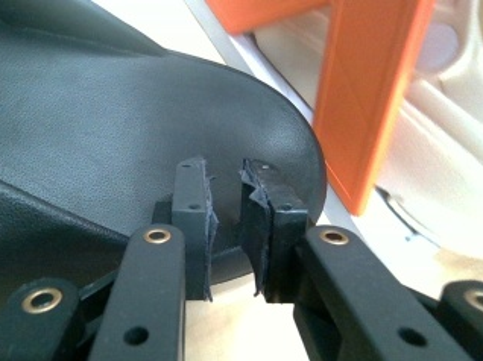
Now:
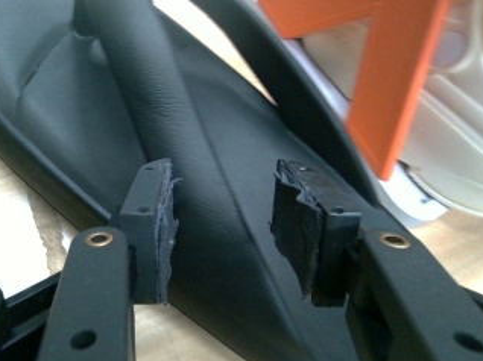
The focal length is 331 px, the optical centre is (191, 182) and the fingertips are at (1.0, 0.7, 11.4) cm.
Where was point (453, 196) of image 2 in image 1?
[442, 232]
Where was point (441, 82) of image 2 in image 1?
[428, 92]
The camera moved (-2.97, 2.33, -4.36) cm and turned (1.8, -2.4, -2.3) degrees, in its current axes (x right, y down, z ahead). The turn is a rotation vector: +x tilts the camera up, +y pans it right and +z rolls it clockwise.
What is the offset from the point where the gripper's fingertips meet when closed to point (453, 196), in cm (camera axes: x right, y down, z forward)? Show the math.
Match in image 1: (442, 232)
Lens distortion: small
With the camera's turn undone = (442, 232) rotated by (-1.8, 2.4, 2.3) degrees = (464, 255)
Disparity in y = 255 − 196 = 59 px
Pixels from centre = 255 − 182 = 73 px
Depth = (focal length × move down − pixels from centre × move ahead) / disparity = (331 × 2.33 − 73 × (-4.36)) / 59 = (771.23 − (-318.28)) / 59 = 1089.51 / 59 = 18.5 cm
Right of the camera ≈ 14.8 cm
Down from the camera ≈ 0.8 cm
Offset = (right, down, depth) − fingertips = (14.8, 0.8, 18.5) − (1.0, 0.7, 11.4) = (13.8, 0.1, 7.1) cm
If I closed now, would that point be between the fingertips? no
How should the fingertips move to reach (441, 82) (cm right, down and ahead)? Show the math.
Match in image 1: (428, 92)
Lens distortion: small
With the camera's turn undone = (428, 92) rotated by (-1.8, 2.4, 2.3) degrees = (451, 110)
Disparity in y = 110 − 82 = 28 px
Pixels from centre = 110 − 182 = -72 px
Depth = (focal length × move down − pixels from centre × move ahead) / disparity = (331 × 2.33 − (-72) × (-4.36)) / 28 = (771.23 − 313.92) / 28 = 457.31 / 28 = 16.3 cm
Right of the camera ≈ 12.5 cm
Down from the camera ≈ -5.0 cm
Offset = (right, down, depth) − fingertips = (12.5, -5.0, 16.3) − (1.0, 0.7, 11.4) = (11.5, -5.7, 4.9) cm
If I closed now, would that point be between the fingertips? no
